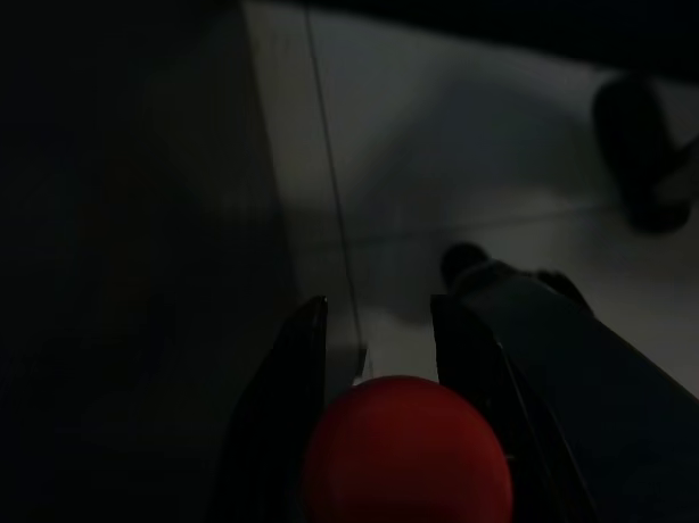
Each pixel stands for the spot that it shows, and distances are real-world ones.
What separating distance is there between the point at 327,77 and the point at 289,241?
0.231 meters

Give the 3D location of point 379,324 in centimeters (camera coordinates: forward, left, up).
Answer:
(67.5, -4.4, -9.3)

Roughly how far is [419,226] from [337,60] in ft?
0.812

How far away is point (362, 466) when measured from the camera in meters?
0.064

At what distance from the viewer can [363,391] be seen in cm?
7.3

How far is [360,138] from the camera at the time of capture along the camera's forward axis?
620 millimetres

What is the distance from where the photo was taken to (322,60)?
23.83 inches

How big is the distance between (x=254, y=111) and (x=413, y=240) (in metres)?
0.280

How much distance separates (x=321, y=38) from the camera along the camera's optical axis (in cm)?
60.0

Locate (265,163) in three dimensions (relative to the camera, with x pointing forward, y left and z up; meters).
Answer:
(0.633, 0.116, 0.137)

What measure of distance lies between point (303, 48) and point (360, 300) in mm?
360

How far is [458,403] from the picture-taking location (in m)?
0.070

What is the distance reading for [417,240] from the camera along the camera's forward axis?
2.094 ft

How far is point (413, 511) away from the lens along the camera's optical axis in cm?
6.2

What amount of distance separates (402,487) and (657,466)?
109mm

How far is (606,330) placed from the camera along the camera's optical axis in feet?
0.586

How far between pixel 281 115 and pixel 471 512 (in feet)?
2.058

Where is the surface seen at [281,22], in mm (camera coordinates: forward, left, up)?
(607, 91, 322)
